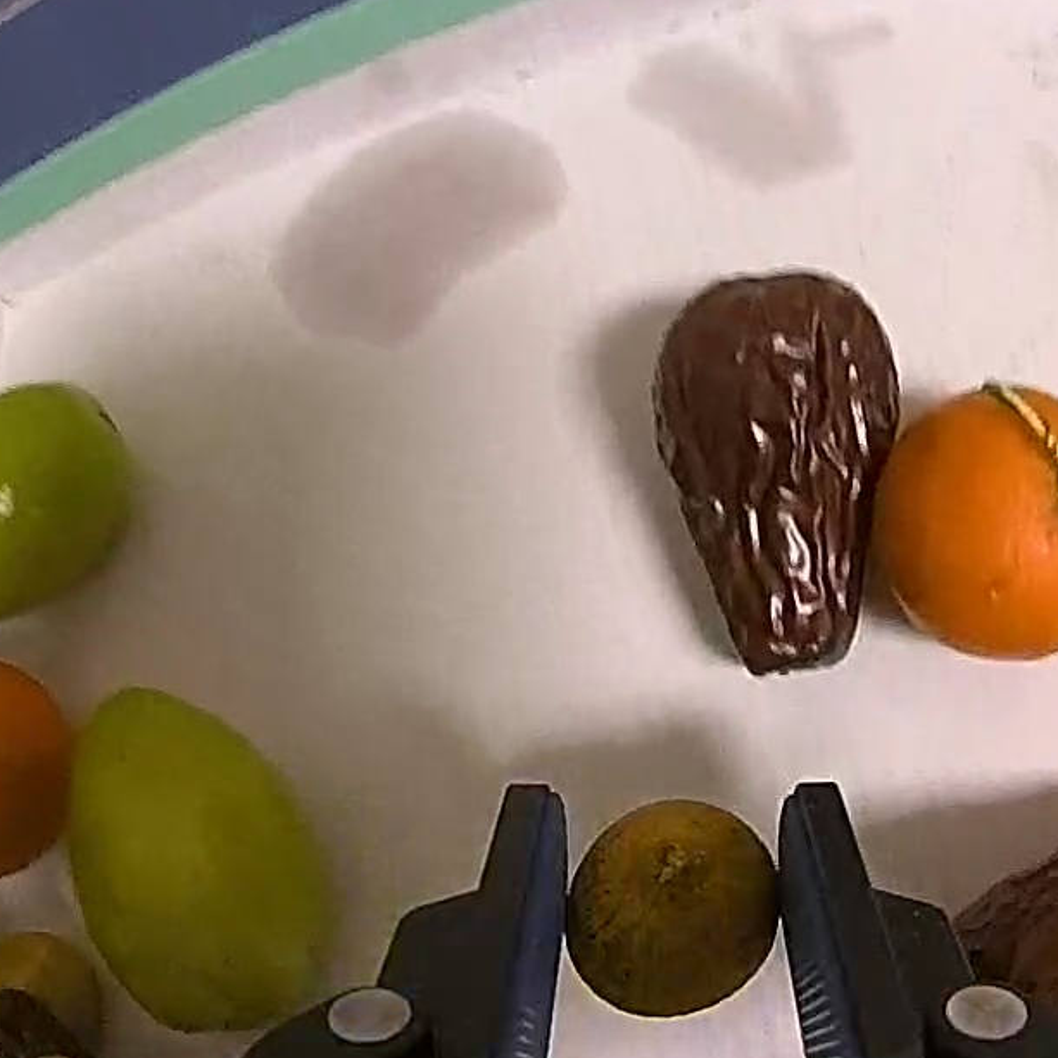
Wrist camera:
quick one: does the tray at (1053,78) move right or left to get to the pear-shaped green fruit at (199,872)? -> left
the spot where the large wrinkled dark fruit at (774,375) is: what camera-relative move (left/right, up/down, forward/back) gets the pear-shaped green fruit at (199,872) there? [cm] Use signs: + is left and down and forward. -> [-7.6, -6.5, 0.7]
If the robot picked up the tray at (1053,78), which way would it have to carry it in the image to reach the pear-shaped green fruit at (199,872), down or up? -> down
